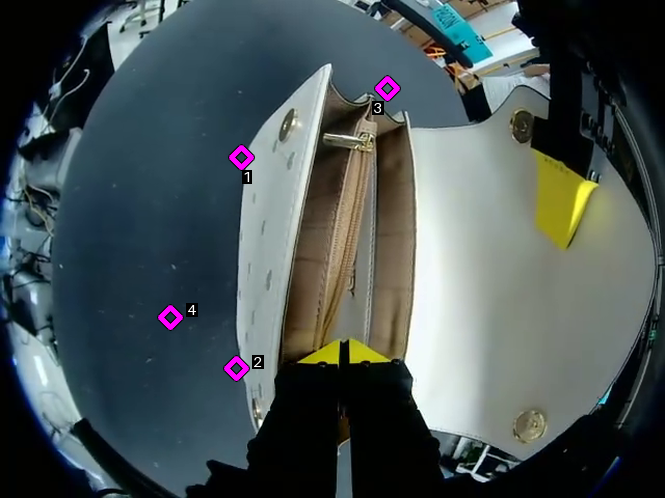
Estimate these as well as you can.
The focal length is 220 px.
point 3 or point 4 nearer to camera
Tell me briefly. Point 4 is nearer the lens.
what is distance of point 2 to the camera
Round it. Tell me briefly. Roughly 16 cm from the viewpoint.
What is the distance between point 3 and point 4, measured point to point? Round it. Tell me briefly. About 41 cm.
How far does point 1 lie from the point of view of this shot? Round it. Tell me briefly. 17 cm or so.
